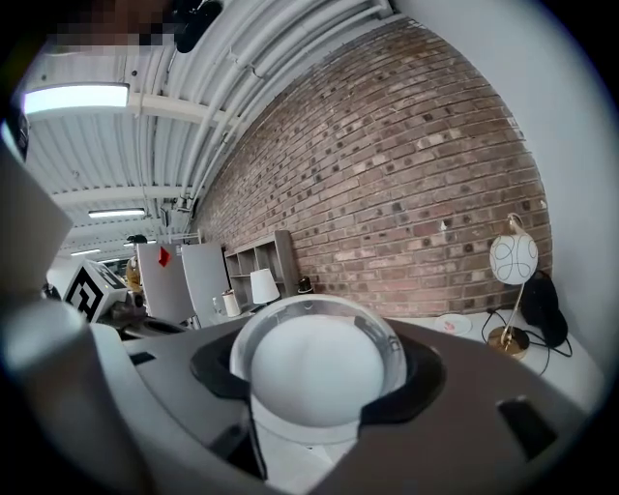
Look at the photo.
Question: Of the two, the surface at (216,317) and the surface at (215,221), which one is farther back?
Answer: the surface at (215,221)

Question: distance from camera to the surface at (216,194)? (in mm)
Answer: 1904 millimeters

Question: Give me the range from the camera to the surface at (289,232). (in mm)
Answer: 1005 millimeters

Question: The surface at (344,131) is how far from the camera? (in mm)
Answer: 669 millimeters

